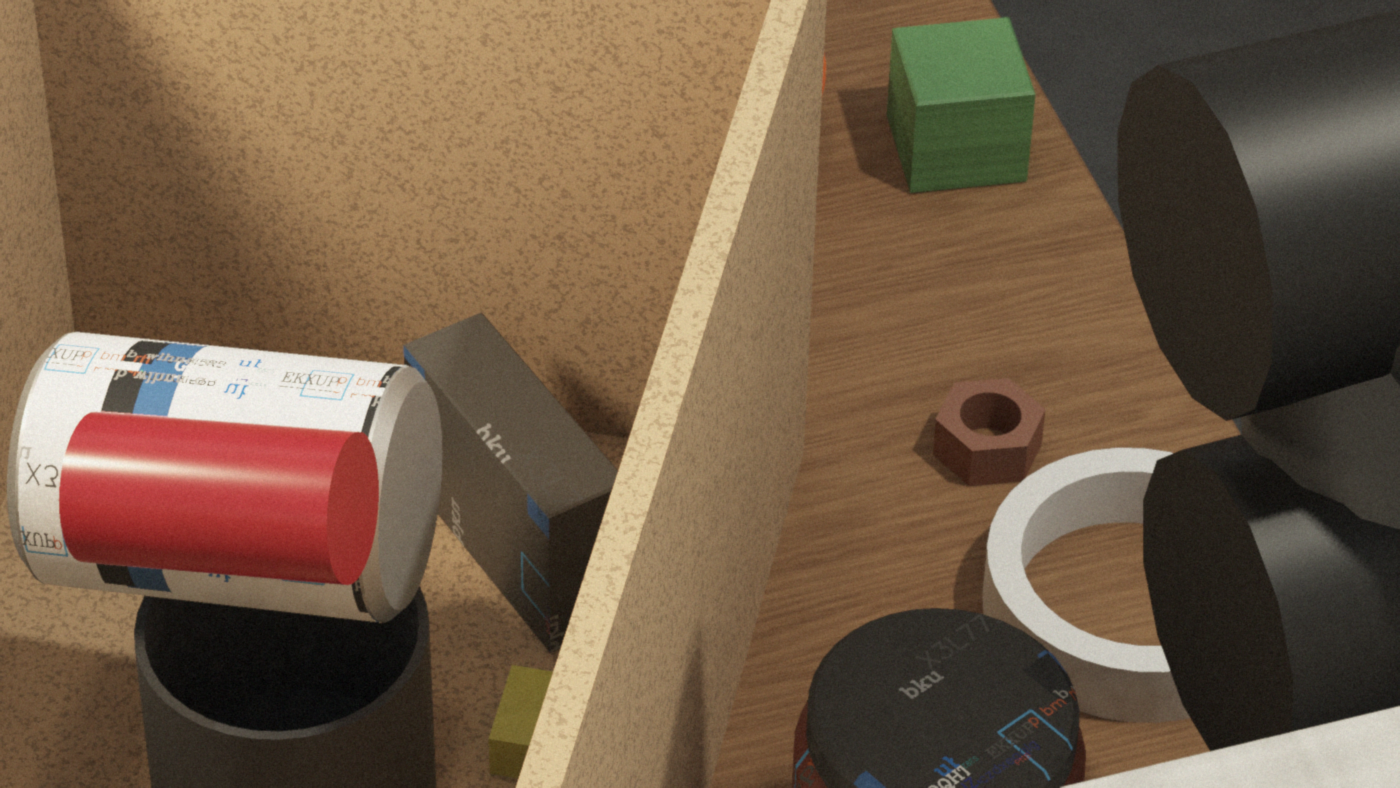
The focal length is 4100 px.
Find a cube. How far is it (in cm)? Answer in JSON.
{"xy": [960, 104], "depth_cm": 143.1}
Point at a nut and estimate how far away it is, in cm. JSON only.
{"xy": [988, 413], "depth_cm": 137.0}
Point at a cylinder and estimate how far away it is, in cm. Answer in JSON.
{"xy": [219, 497], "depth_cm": 110.4}
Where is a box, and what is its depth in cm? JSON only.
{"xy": [514, 472], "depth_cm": 126.4}
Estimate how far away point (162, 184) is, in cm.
132.9
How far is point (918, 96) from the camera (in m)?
1.43
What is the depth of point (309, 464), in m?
1.10
